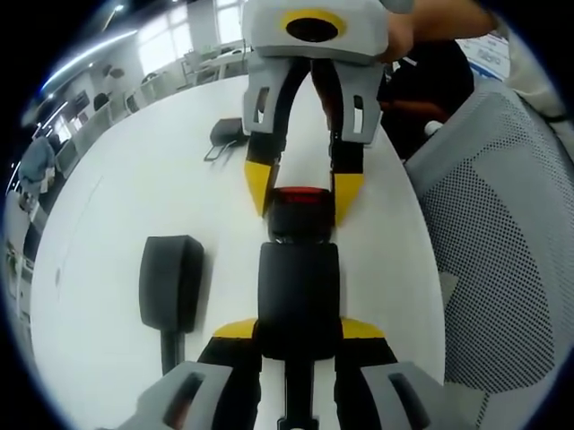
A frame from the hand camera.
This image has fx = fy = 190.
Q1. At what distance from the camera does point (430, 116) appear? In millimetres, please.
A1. 464 mm.

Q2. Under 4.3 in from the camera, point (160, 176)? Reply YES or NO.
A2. NO.

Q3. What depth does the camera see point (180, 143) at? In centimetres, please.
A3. 24.2 cm.

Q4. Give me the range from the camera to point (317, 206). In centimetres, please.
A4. 14.3 cm.

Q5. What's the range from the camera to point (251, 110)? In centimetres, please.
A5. 11.9 cm.

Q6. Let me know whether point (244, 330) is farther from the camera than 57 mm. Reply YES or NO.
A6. YES.

